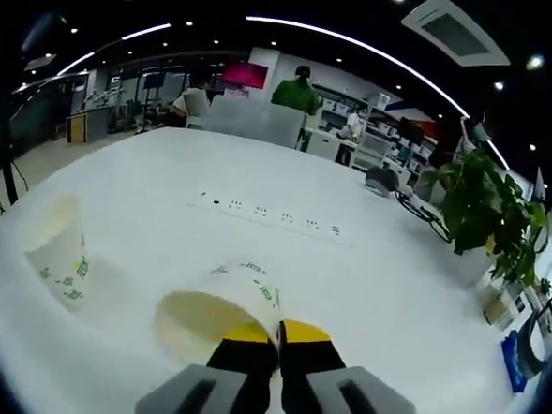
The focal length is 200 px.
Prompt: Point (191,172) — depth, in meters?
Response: Approximately 0.412 meters.

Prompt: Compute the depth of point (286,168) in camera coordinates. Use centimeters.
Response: Approximately 59.7 centimeters.

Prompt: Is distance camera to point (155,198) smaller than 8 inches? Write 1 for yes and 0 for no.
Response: 0

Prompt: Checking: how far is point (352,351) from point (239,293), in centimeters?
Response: Approximately 14.8 centimeters.

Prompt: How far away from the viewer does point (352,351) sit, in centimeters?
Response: Approximately 14.4 centimeters.

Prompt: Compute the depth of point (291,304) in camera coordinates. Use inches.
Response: Approximately 7.3 inches.

